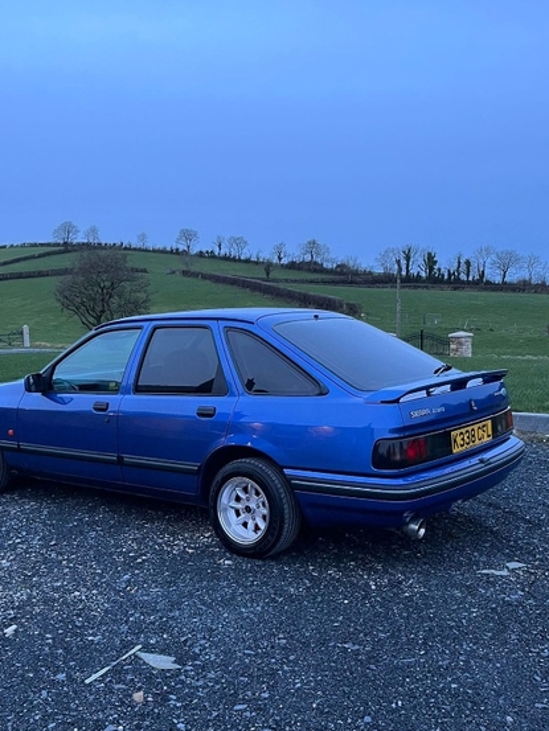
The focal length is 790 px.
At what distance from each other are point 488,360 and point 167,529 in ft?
77.3

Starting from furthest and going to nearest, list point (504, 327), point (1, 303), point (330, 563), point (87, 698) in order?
point (1, 303)
point (504, 327)
point (330, 563)
point (87, 698)

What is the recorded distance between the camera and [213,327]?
5325 mm

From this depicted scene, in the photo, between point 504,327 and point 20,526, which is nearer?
point 20,526

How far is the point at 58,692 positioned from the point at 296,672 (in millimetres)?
1035

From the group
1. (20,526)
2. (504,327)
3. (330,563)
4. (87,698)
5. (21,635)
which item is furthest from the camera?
(504,327)

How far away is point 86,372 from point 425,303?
6570 centimetres

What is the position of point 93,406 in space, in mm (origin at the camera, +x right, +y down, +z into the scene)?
(-1329, 302, 5713)

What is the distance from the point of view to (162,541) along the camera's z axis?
525 centimetres

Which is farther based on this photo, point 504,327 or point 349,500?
point 504,327

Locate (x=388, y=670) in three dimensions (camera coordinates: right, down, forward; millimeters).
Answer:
(503, 1350, 3418)

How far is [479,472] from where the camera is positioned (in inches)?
188

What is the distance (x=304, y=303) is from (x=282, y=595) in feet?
201

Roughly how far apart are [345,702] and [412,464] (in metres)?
1.55

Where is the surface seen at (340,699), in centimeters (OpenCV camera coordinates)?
(27, 138, 317)

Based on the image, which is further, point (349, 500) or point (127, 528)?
point (127, 528)

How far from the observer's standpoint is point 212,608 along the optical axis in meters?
4.10

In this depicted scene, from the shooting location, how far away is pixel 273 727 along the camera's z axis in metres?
2.98

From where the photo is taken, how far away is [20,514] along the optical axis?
5.96m

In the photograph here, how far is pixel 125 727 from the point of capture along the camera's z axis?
9.84 feet

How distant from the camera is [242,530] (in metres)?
4.85

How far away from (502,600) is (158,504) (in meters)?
2.99

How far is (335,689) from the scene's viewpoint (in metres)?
3.26
